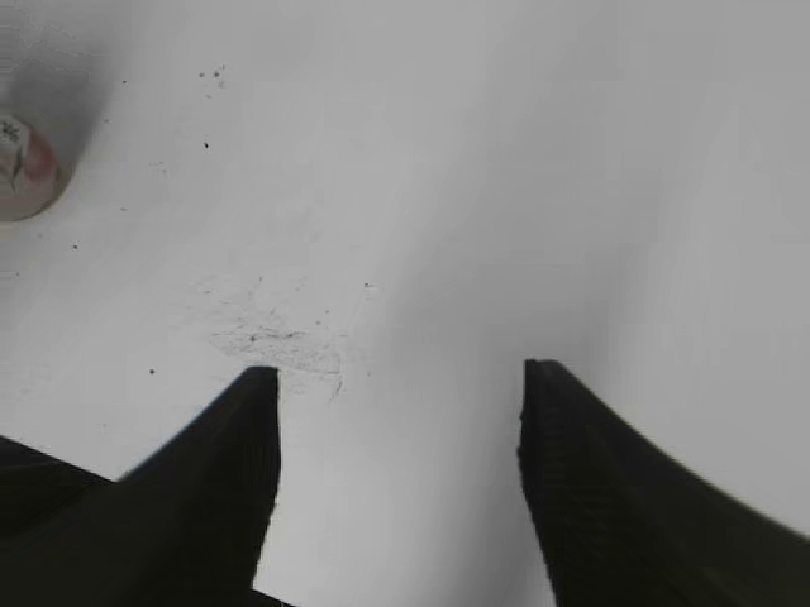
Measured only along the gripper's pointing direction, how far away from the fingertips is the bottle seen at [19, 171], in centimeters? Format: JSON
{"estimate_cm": 25.7}

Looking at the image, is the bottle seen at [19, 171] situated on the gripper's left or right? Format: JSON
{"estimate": "left"}

